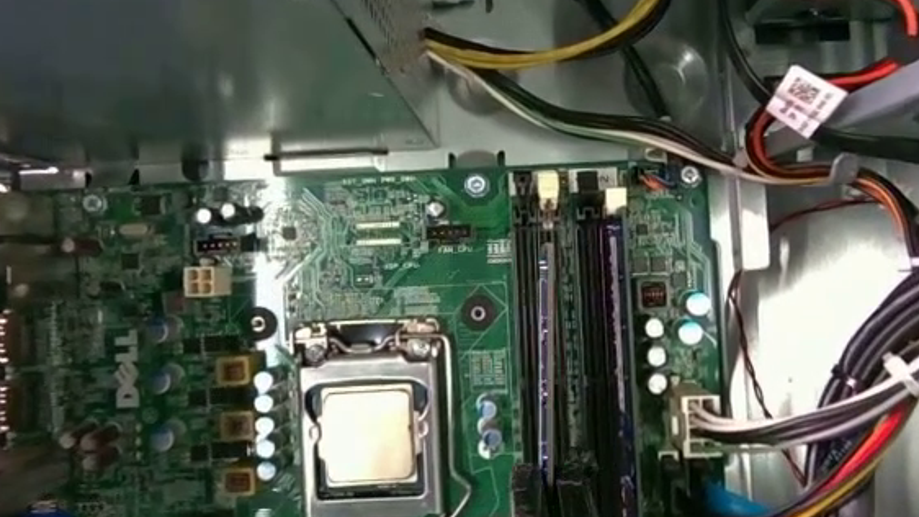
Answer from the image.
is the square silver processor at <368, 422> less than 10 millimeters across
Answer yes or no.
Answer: no
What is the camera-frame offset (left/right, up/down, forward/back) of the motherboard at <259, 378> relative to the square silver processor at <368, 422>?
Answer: left: 36 millimeters; up: 15 millimeters; back: 1 millimeter
